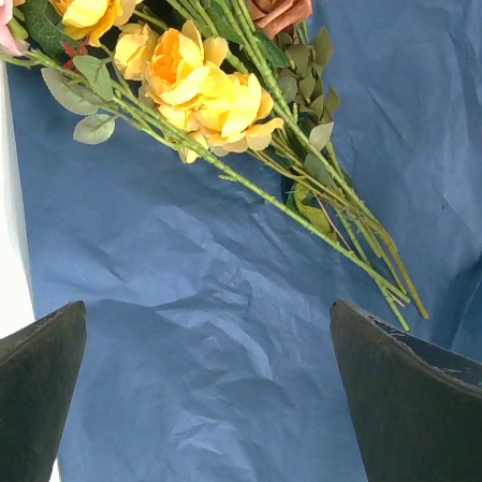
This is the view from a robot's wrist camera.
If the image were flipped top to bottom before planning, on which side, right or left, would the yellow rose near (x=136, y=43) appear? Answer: left
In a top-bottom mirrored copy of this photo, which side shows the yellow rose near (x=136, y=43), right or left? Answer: left
